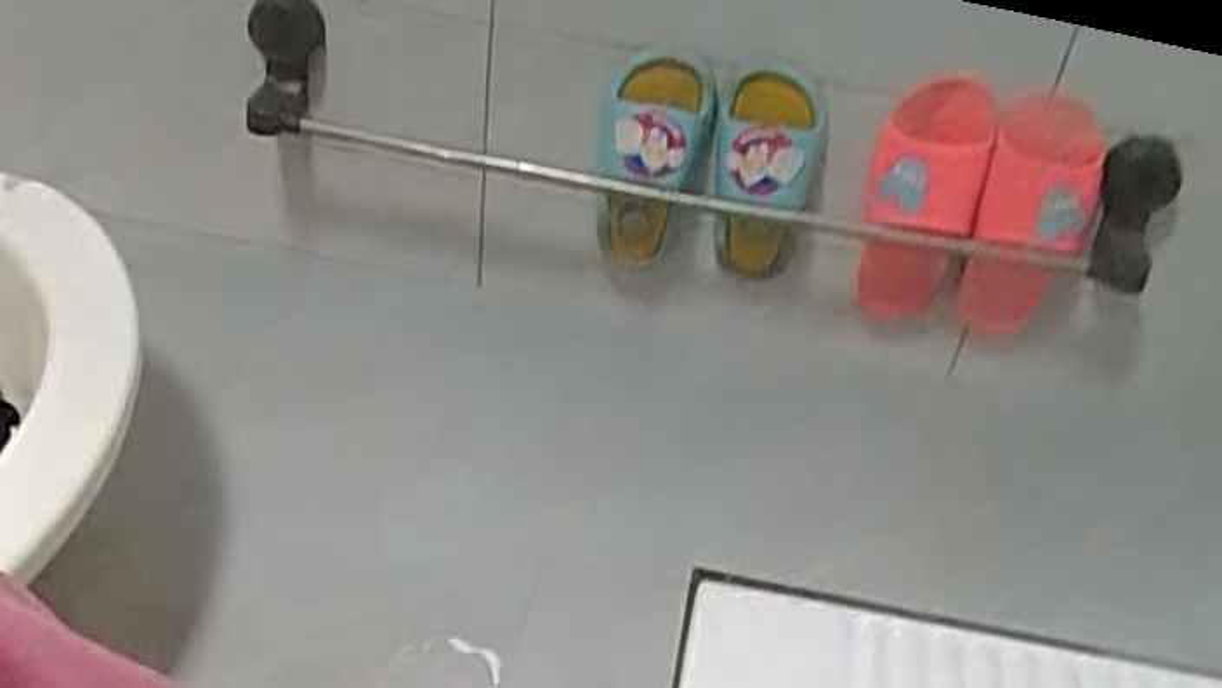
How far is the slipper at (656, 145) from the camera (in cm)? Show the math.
Opposite edges: (671, 53), (629, 265)
True span across the view ≈ 17.8 cm
Apparent span = √((671 − 629)² + (265 − 53)²) = 216 px
Focal length ≈ 1160 px
Distance from the camera = focal length × true span ÷ apparent span = 1160 × 17.8 ÷ 216 = 95.6 cm
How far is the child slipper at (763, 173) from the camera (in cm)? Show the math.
Opposite edges: (781, 67), (750, 278)
True span across the view ≈ 17.7 cm
Apparent span = √((781 − 750)² + (278 − 67)²) = 213 px
Distance from the camera = focal length × true span ÷ apparent span = 1160 × 17.7 ÷ 213 = 96.4 cm
